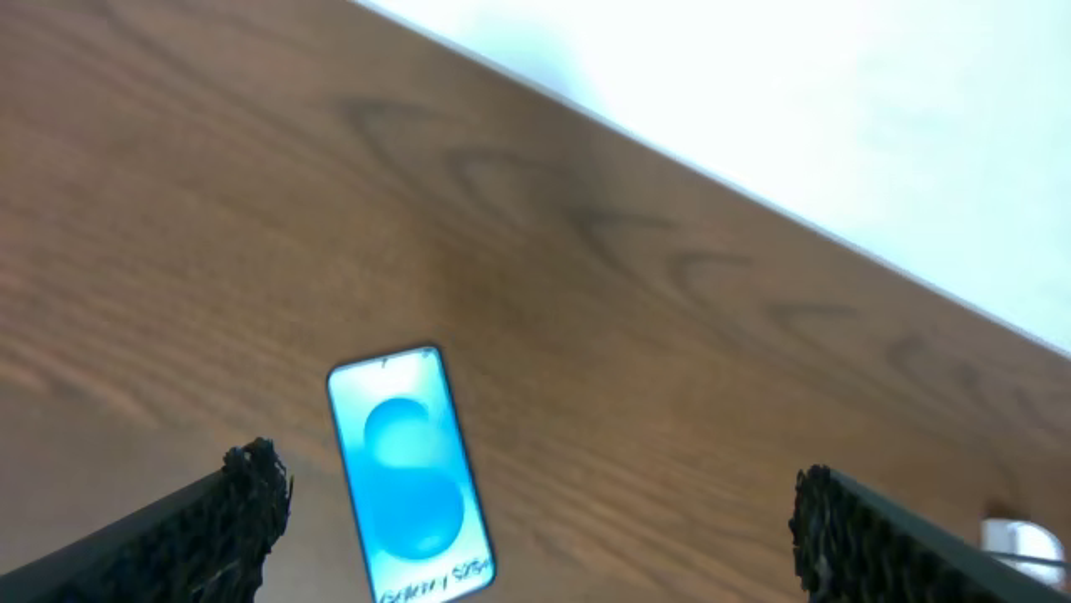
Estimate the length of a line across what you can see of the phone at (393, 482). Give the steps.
Physical span ~ 7.3 cm
Opposite edges: (351, 492), (468, 466)
Span in the image = sqrt((468 - 351)**2 + (492 - 466)**2) = 120 px
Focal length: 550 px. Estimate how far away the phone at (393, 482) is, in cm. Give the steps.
Depth = focal length * physical span / span in the image = 550 * 7.3 / 120 = 33.5 cm
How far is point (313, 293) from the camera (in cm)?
36.6
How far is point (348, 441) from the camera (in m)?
0.338
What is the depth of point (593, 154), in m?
0.475
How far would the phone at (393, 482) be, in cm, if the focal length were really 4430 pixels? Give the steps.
Depth = focal length * physical span / span in the image = 4430 * 7.3 / 120 = 269.5 cm
